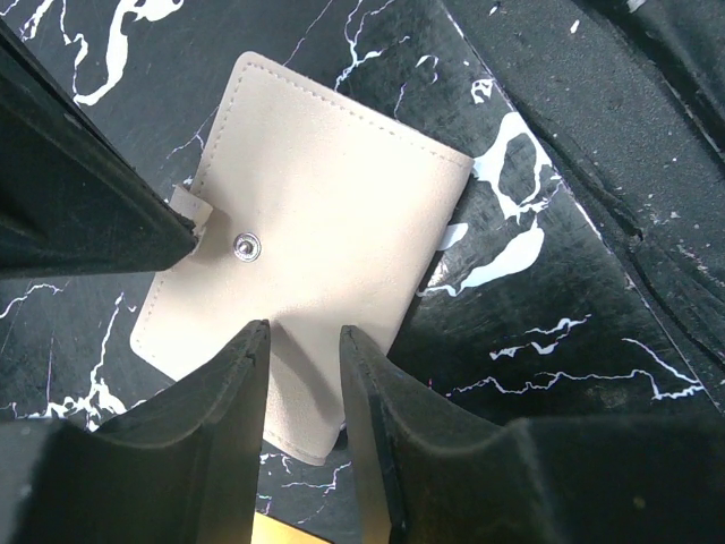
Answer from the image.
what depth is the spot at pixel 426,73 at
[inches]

5.8 inches

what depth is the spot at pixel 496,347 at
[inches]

5.7 inches

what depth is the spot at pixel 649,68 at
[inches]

5.5 inches

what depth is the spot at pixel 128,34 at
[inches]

7.3 inches

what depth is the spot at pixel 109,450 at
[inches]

1.5 inches

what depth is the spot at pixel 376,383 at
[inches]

3.8 inches

